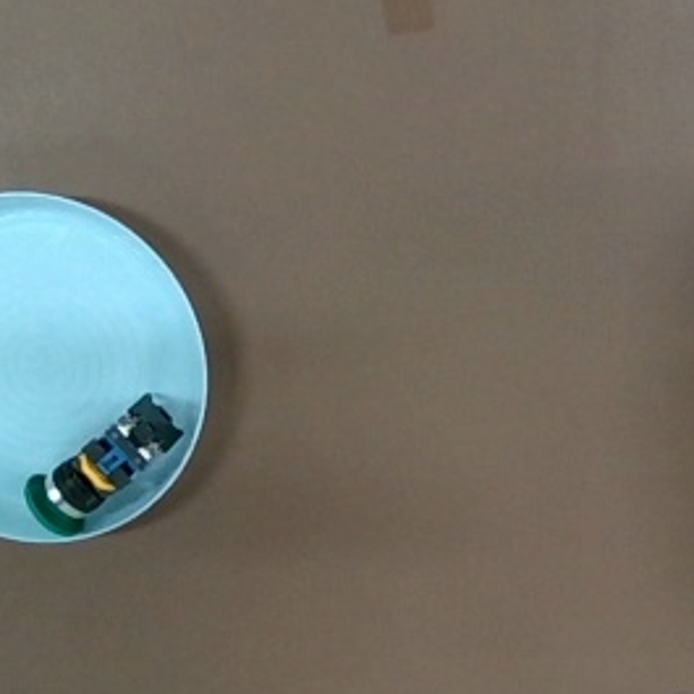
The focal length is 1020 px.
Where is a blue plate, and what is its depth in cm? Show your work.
Pixel: (24, 315)
Edges: (32, 195), (32, 540)
Size in pixels = 540 - 195 = 345 px
Physical size ~ 18.3 cm
Depth = focal length * physical size / size in pixels = 1020 * 18.3 / 345 = 54.1 cm
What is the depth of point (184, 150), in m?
0.517
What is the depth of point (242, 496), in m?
0.546
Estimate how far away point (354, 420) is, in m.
0.534
